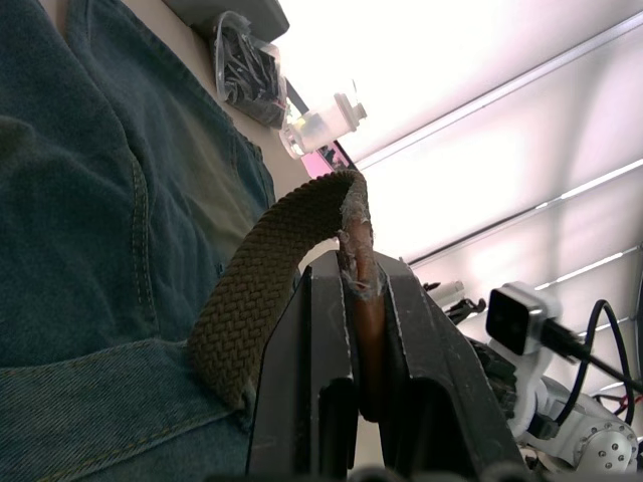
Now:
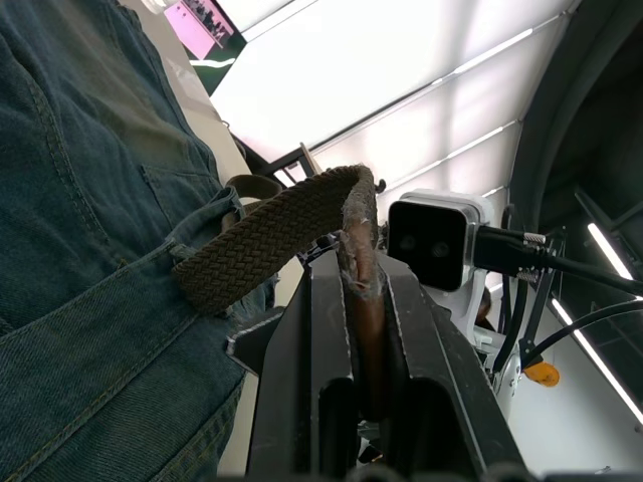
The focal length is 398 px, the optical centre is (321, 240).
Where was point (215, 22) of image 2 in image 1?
[336, 159]
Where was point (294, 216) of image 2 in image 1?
moved
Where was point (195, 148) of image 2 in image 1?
hidden
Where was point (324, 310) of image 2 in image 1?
on the gripper
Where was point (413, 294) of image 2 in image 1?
on the gripper
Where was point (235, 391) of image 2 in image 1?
hidden
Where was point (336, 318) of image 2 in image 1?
on the gripper
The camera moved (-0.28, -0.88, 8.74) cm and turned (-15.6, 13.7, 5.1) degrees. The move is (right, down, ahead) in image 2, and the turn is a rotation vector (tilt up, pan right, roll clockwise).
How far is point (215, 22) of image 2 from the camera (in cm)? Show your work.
In image 1: (336, 159)
Lens distortion: small
With the camera's turn undone = (336, 159) rotated by (15.6, -13.7, -5.1) degrees = (222, 36)
Parallax in y = 36 - 22 = 14 px
Pixels from centre = 36 - 240 = -204 px
Depth = (focal length * move down - pixels from centre * move ahead) / parallax = (398 * (-0.88) - (-204) * 8.74) / 14 = (-350.24 - (-1782.96)) / 14 = 1432.72 / 14 = 102.3 cm
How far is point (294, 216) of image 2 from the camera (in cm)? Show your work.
In image 1: it moved, so can't triangulate
Depth ~ 16.7 cm
